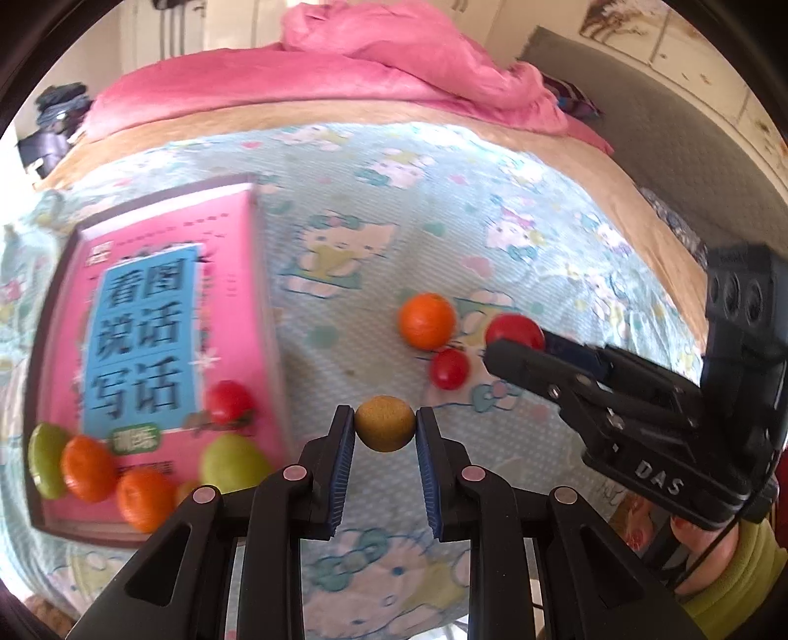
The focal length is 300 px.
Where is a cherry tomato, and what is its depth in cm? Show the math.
Pixel: (449, 368)
Opposite edges: (442, 389), (456, 349)
Apparent size = √((456 - 442)² + (389 - 349)²) = 42 px
Actual size ≈ 3.0 cm
Depth = focal length · actual size / apparent size = 300 · 3.0 / 42 = 21.4 cm
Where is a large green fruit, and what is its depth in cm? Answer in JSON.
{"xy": [231, 465], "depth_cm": 12.3}
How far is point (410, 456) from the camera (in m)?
0.185
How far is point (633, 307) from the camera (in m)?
0.322
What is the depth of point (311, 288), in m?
0.234
